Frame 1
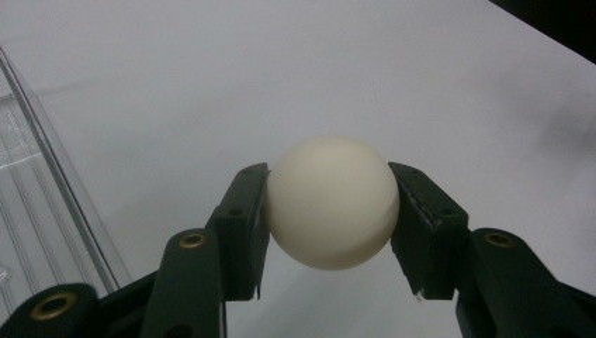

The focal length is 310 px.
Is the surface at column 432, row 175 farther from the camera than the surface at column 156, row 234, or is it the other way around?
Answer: The surface at column 432, row 175
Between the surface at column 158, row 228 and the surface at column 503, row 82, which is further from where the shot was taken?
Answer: The surface at column 503, row 82
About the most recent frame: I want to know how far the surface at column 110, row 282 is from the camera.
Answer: 15.7 centimeters
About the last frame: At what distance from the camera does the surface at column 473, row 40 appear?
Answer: 37.6 centimeters
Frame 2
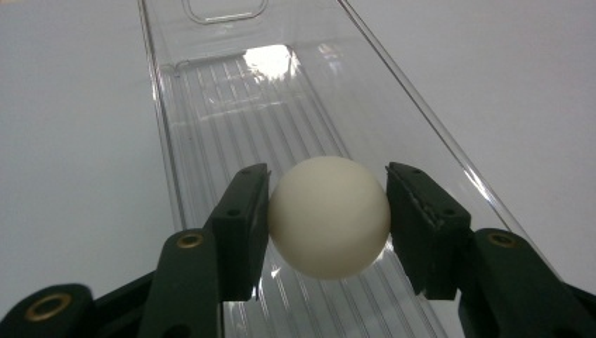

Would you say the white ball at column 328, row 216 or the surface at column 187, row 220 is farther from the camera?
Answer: The surface at column 187, row 220
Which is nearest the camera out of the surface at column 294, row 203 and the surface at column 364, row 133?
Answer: The surface at column 294, row 203
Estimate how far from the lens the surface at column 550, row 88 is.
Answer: 23.8 centimeters
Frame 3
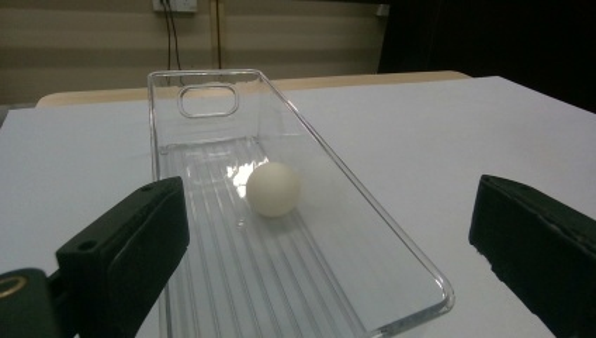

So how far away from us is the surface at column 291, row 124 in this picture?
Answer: 22.9 centimeters
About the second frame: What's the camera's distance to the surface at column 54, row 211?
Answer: 15.9 centimeters
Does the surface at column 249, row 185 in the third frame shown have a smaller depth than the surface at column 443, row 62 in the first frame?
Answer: Yes
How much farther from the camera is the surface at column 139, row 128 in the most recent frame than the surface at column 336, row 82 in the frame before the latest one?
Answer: 9.2 centimeters
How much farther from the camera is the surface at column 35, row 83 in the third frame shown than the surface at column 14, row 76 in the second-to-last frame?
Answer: 97.7 centimeters
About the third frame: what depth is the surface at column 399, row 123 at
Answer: 39.1 centimeters
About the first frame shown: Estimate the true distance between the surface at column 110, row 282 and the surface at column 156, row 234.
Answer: 3.2 centimeters
